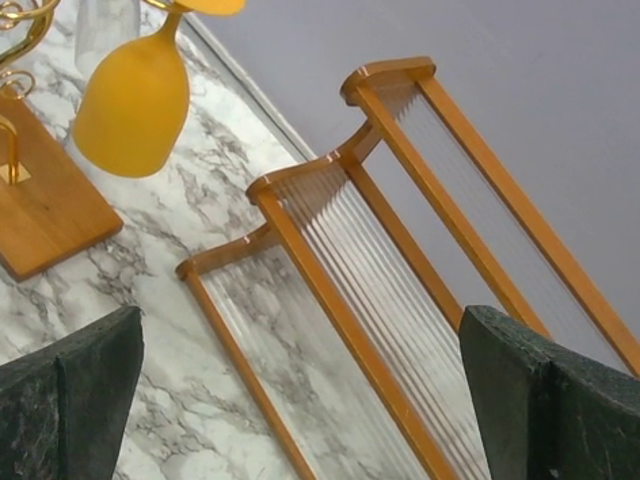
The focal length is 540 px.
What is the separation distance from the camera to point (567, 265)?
0.439m

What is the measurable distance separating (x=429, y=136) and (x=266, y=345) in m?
0.295

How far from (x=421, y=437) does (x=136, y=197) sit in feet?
1.364

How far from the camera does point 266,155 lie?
76.3cm

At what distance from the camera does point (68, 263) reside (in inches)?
21.92

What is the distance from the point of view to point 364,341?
479 mm

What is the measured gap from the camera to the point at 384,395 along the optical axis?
0.461 meters

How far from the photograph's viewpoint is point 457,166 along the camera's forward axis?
0.465m

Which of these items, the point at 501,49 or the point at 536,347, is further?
the point at 501,49

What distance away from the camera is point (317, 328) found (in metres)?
0.650

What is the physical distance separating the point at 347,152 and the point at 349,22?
0.758 ft

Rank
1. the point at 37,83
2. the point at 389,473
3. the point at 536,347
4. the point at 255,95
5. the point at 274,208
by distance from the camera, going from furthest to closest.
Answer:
1. the point at 255,95
2. the point at 37,83
3. the point at 389,473
4. the point at 274,208
5. the point at 536,347

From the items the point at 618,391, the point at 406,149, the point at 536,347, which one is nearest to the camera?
the point at 618,391

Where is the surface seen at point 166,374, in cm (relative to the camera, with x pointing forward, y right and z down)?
(54.2, -15.7, 13.7)

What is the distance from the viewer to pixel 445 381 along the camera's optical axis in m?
0.696

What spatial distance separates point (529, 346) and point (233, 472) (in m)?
0.480

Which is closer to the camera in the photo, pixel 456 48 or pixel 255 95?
pixel 456 48

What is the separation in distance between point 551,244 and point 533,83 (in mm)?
215

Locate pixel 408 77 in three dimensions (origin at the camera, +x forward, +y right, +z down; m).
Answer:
(0.471, 0.078, -0.143)

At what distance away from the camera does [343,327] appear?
47.6cm

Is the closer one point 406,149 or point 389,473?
point 406,149

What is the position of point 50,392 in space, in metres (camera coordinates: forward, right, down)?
(0.097, -0.049, 0.028)

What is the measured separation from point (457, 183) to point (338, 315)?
6.11 inches
